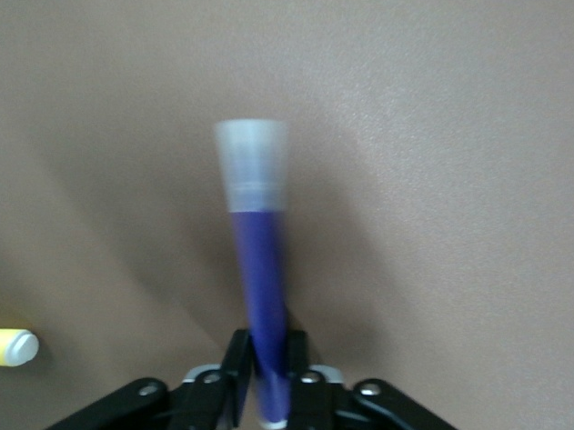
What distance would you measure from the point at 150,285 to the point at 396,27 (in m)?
0.149

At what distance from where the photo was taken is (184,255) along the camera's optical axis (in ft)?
0.512

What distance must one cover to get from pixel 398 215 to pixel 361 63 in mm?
62

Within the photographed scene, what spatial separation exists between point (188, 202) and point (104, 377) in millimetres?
98

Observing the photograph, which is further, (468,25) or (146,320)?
(146,320)

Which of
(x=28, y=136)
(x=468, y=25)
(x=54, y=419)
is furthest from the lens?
(x=54, y=419)

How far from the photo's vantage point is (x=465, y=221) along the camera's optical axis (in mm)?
143

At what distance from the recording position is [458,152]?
0.139m

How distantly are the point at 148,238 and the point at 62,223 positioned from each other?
0.134 ft

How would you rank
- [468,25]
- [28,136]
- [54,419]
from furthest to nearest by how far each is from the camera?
[54,419] → [28,136] → [468,25]

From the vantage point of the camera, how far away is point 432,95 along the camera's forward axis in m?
0.136

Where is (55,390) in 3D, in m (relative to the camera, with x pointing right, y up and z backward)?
(-0.115, -0.087, -0.173)

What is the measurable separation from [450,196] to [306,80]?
2.94 inches

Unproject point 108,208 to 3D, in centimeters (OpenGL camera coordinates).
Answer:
(-7.9, 0.3, -15.6)

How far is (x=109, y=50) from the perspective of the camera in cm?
14.5

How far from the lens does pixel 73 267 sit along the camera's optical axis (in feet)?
0.531

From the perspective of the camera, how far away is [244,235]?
5.55 inches

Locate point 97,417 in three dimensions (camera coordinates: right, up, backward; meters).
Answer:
(-0.052, -0.056, -0.097)

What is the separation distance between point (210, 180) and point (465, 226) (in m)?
0.107

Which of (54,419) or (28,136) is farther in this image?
(54,419)

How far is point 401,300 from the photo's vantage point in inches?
5.92

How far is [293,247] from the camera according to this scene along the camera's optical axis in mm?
151
